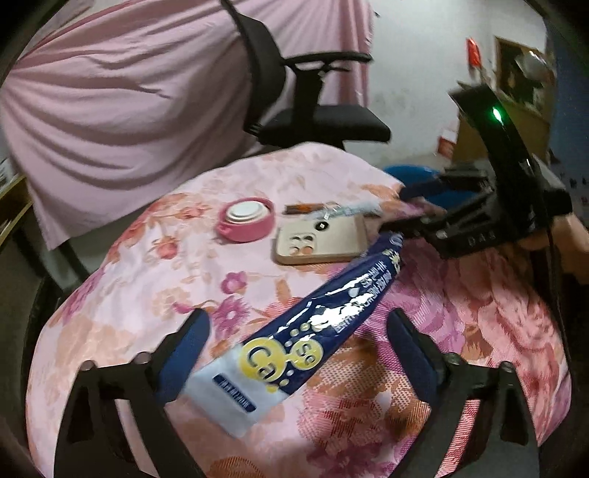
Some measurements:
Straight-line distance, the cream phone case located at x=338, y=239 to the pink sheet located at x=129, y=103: 97.2 cm.
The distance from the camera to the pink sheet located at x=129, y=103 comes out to 57.4 cm.
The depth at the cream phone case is 18.4 cm.
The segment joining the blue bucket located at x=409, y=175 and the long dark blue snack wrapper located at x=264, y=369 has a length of 49.8 cm.
